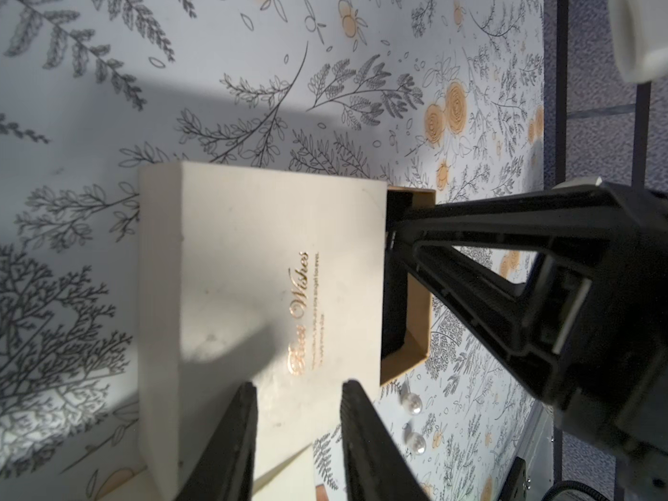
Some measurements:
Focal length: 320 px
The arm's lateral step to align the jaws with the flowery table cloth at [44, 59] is 7 cm to the left.
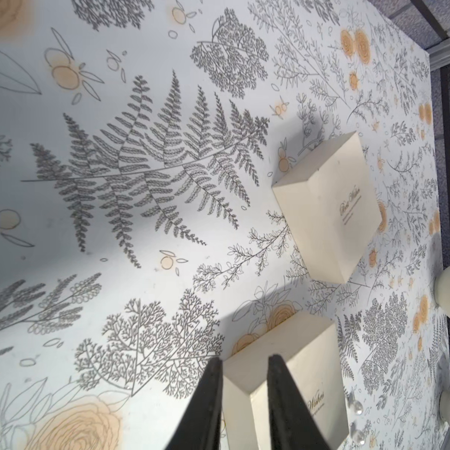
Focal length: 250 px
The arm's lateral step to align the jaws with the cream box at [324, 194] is 6 cm to the right.
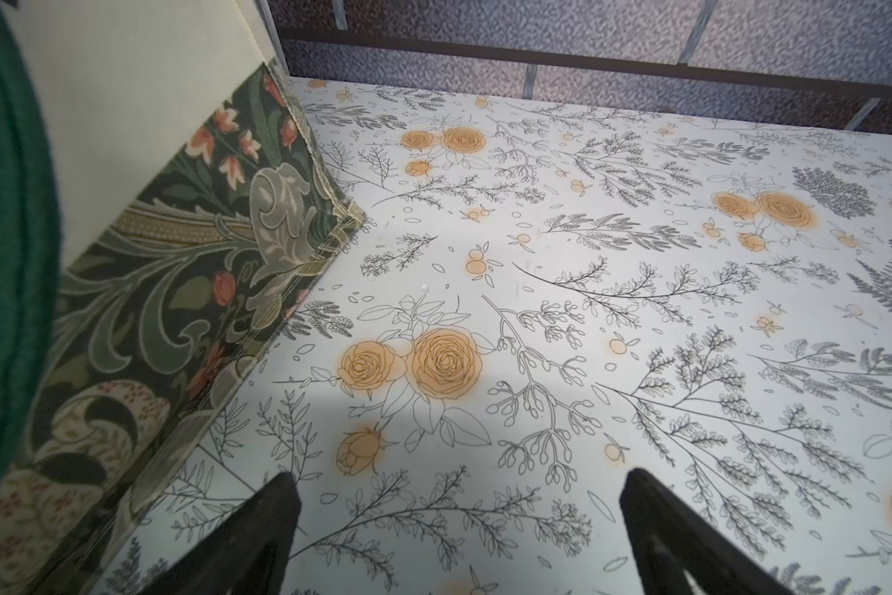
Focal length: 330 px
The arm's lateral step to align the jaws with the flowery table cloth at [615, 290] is 11 cm to the right.
